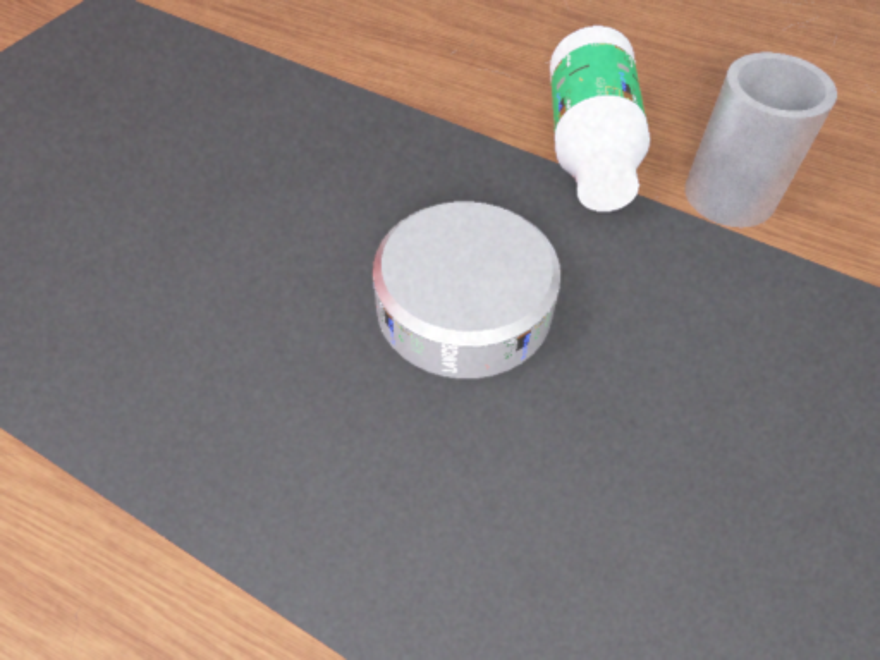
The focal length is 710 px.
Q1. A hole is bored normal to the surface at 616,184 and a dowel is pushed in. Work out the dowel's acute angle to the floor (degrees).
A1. 0 degrees.

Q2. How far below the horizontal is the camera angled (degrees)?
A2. 55 degrees.

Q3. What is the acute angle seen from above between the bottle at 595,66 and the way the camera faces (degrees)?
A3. 2 degrees.

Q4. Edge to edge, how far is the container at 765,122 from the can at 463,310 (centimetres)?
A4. 10.5cm.

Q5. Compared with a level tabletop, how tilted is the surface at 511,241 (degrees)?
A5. 0 degrees.

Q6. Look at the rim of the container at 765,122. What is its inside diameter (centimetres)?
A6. 4.1cm.

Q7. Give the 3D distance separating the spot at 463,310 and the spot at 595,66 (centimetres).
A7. 17.3cm.

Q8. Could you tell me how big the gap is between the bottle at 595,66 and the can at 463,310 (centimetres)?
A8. 4.1cm.

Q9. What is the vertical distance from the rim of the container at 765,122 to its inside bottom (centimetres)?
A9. 6.5cm.

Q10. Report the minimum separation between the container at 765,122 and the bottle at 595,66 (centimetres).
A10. 2.7cm.

